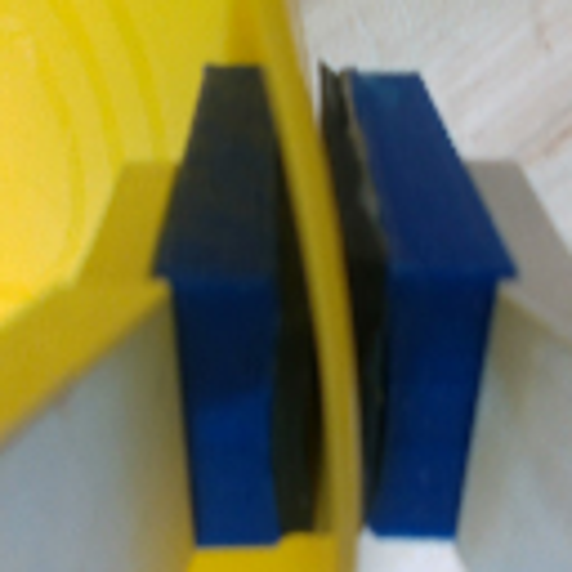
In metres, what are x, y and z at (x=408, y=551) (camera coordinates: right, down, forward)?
(0.045, 0.073, 0.204)

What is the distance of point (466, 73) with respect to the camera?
14.6cm

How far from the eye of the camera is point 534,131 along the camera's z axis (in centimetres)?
15.2

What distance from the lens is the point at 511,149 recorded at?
153mm

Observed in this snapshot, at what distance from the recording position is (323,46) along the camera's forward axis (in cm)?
14.3

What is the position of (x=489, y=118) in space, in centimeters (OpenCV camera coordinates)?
(5.5, -3.4, 15.0)

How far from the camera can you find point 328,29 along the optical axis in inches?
5.64

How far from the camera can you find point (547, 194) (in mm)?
158

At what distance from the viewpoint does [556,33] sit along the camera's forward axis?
146 mm

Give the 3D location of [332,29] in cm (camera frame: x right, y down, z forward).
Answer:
(1.2, -4.9, 14.3)

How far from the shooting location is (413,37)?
0.468ft

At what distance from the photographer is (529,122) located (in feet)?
0.50
